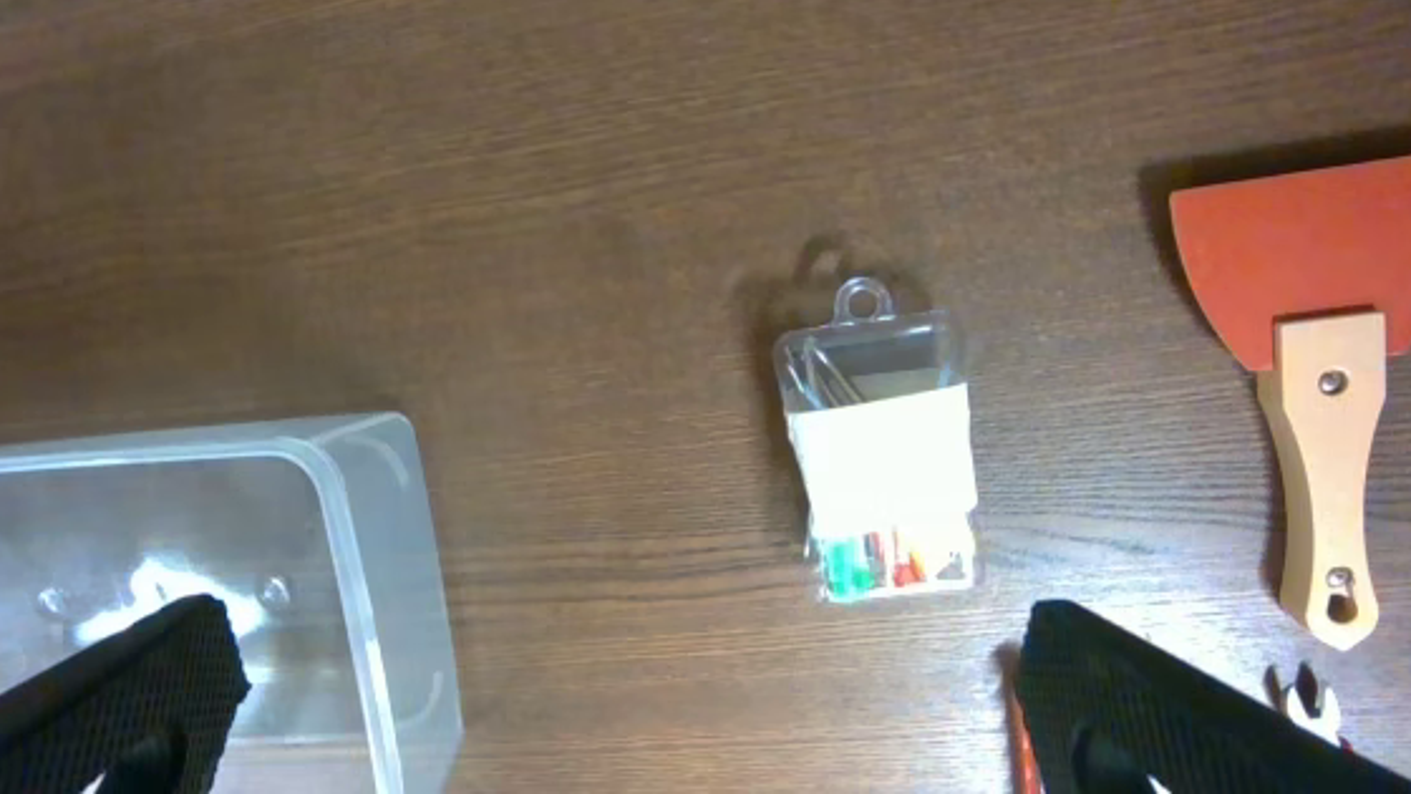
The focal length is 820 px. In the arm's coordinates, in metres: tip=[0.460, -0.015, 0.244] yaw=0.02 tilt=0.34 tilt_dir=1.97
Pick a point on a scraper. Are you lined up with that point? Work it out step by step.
Scraper: at (1301, 243)
Where the gripper would land: (699, 352)
Offset right in the picture: about 0.217 m
Offset up in the picture: about 0.048 m
Picture right, in the arm's axes = (cos(yaw), sin(yaw)) = (cos(0.02), sin(0.02)) = (1.000, 0.020)
Picture up, in the arm's axes = (-sin(yaw), cos(yaw)) = (-0.020, 1.000)
Move = offset right * picture right + offset up * picture up = 0.217 * (1.000, 0.020) + 0.048 * (-0.020, 1.000) = (0.216, 0.052) m
Goal = tip + move = (0.460, -0.015) + (0.216, 0.052) = (0.676, 0.037) m
Length of the move = sqrt(0.216^2 + 0.052^2) = 0.222 m
Lined up (within 0.02 m)? 0.222 >= 0.02, so no
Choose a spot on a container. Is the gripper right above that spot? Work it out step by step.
Container: at (3, 550)
Where the gripper would land: (699, 352)
Offset right in the picture: about -0.345 m
Offset up in the picture: about -0.109 m
Picture right, in the arm's axes = (cos(yaw), sin(yaw)) = (cos(0.02), sin(0.02)) = (1.000, 0.020)
Picture up, in the arm's axes = (-sin(yaw), cos(yaw)) = (-0.020, 1.000)
Move = offset right * picture right + offset up * picture up = -0.345 * (1.000, 0.020) + (-0.109) * (-0.020, 1.000) = (-0.343, -0.116) m
Goal = tip + move = (0.460, -0.015) + (-0.343, -0.116) = (0.117, -0.131) m
Length of the move = sqrt((-0.343)^2 + (-0.116)^2) = 0.362 m
Lined up (within 0.02 m)? 0.362 >= 0.02, so no
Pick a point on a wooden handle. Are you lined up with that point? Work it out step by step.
Wooden handle: at (1324, 381)
Where the gripper would land: (699, 352)
Offset right in the picture: about 0.231 m
Offset up in the picture: about -0.003 m
Picture right, in the arm's axes = (cos(yaw), sin(yaw)) = (cos(0.02), sin(0.02)) = (1.000, 0.020)
Picture up, in the arm's axes = (-sin(yaw), cos(yaw)) = (-0.020, 1.000)
Move = offset right * picture right + offset up * picture up = 0.231 * (1.000, 0.020) + (-0.003) * (-0.020, 1.000) = (0.231, 0.002) m
Goal = tip + move = (0.460, -0.015) + (0.231, 0.002) = (0.691, -0.013) m
Length of the move = sqrt(0.231^2 + 0.002^2) = 0.231 m
Lined up (within 0.02 m)? 0.231 >= 0.02, so no
